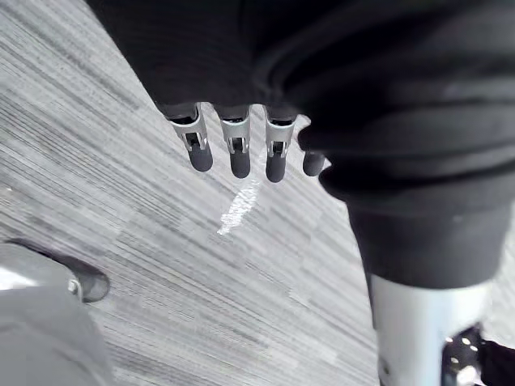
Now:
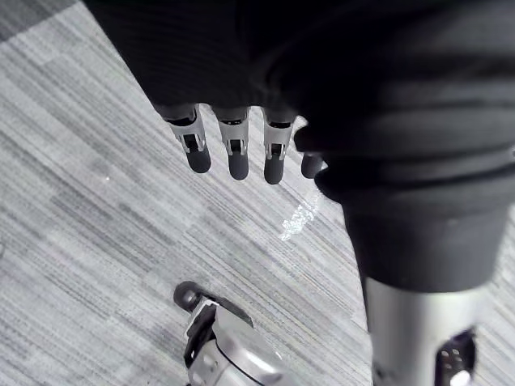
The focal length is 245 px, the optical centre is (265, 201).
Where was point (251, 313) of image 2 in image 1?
[196, 309]
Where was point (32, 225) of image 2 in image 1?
out of view
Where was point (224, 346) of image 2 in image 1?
moved
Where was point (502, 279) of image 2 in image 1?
hidden
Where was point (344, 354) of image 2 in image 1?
[281, 324]
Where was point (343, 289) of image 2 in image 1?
[278, 270]
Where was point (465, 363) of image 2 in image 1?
on the gripper
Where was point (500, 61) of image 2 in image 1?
on the gripper
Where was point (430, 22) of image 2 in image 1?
on the gripper
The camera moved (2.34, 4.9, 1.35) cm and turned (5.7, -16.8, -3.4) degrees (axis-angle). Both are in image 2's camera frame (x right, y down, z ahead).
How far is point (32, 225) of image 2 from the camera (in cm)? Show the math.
Same point in image 1: out of view, so can't triangulate
Depth ≈ 46.7 cm
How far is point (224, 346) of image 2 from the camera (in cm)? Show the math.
Same point in image 1: it moved, so can't triangulate
Depth ≈ 28.0 cm
